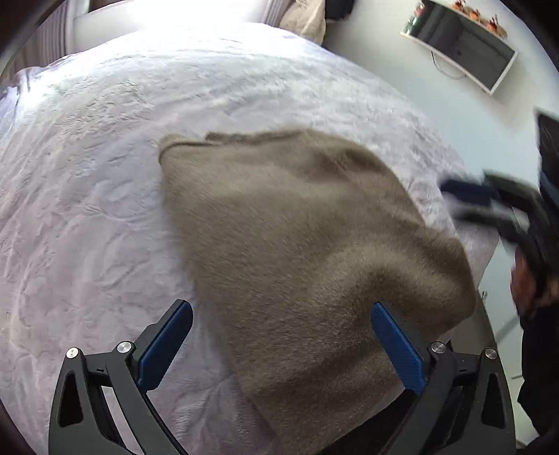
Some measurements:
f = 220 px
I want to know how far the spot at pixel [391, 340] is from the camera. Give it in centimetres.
It's 8.2 centimetres away.
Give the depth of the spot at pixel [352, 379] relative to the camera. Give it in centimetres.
Estimated at 10.5 centimetres.
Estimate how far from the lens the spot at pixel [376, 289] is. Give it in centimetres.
12.2 centimetres from the camera.
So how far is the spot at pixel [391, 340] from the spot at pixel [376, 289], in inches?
1.7 inches or so.
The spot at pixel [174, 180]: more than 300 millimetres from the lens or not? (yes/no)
no
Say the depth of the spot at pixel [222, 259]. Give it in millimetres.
Close to 130 millimetres.
